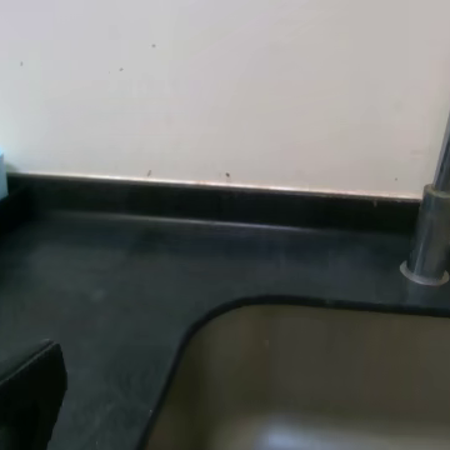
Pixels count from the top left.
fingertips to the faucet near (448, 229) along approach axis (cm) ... 28.2
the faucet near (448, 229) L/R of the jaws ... right
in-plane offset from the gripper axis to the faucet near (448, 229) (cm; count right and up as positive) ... (17.2, -11.6)
